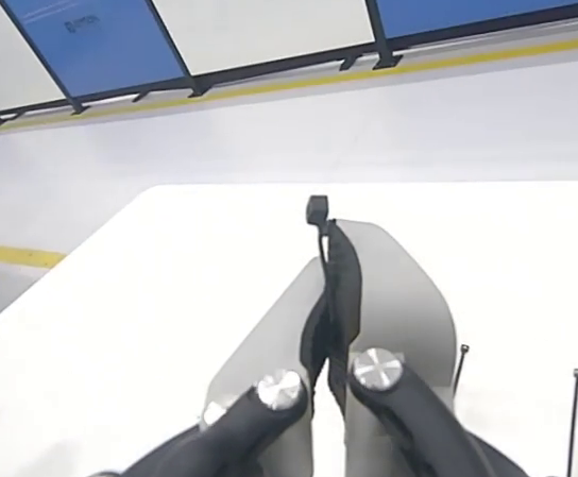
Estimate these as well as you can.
What's the depth to the point at (51,136)? Give it in m. Just the number.
Answer: 3.50
How far off is the point at (4,81) from the point at (158,75)? Give it in m. Just the number.
Answer: 1.47
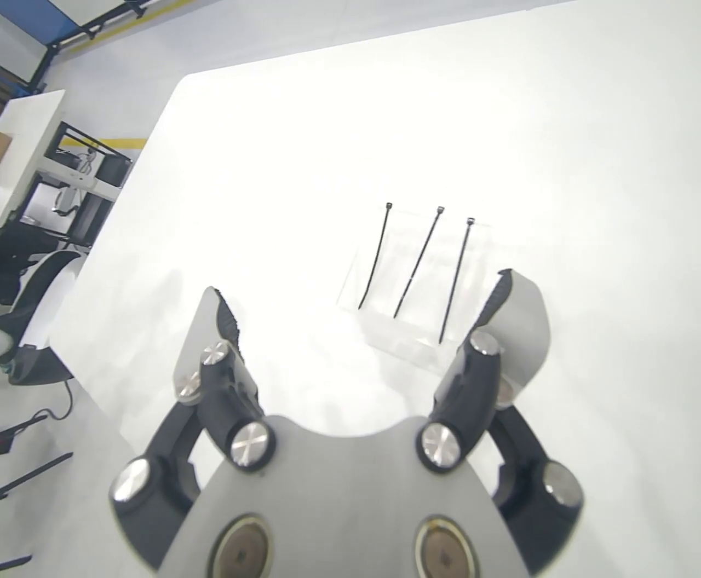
What's the depth to the point at (472,313)? Give it in m. Just the number.
Answer: 0.20
How far off is the point at (616,356) from the point at (454,86)? Give it in m. Just the number.
Answer: 0.28
